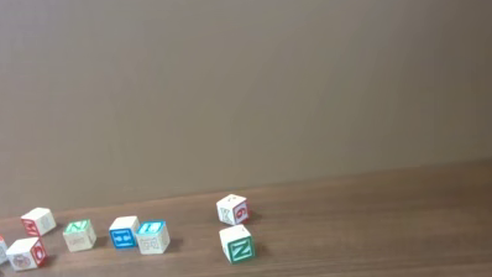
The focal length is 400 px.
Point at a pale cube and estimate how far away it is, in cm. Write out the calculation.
Position in the image: (27, 254)
Edges: (21, 239), (31, 268)
Size in pixels = sqrt((31 - 21)**2 + (268 - 239)**2) = 31 px
True size ~ 3.9 cm
Depth = focal length * true size / size in pixels = 400 * 3.9 / 31 = 50.3 cm
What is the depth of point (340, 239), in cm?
47.6
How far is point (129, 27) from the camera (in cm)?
54.2
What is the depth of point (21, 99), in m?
0.585
